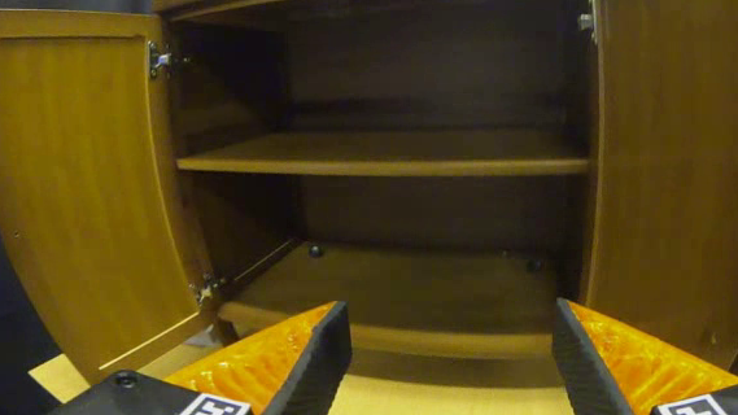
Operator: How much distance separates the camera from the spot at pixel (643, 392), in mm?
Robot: 76 mm
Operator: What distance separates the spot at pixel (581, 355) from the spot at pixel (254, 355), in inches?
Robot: 4.0 in
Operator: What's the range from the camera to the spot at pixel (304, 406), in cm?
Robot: 11.0 cm
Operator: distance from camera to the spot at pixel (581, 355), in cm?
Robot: 10.9 cm
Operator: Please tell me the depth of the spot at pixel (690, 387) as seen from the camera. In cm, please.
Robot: 7.1 cm
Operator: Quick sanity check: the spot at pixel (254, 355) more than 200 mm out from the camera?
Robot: no
